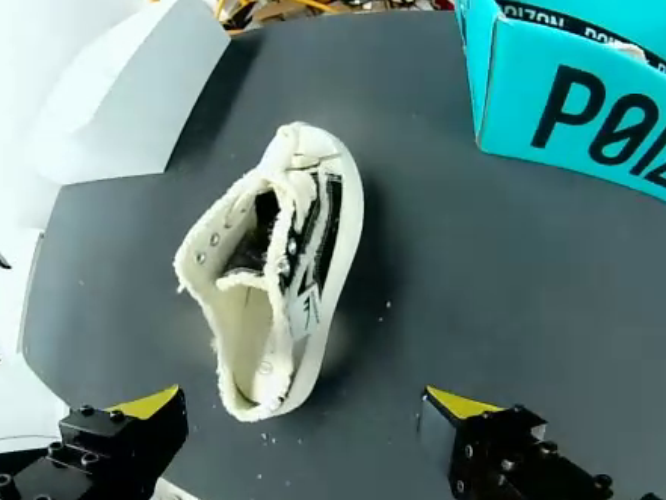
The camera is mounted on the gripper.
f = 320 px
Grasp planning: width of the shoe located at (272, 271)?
13.1 cm
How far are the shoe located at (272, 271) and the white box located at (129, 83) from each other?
33.2 cm
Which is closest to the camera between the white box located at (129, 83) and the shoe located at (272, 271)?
The shoe
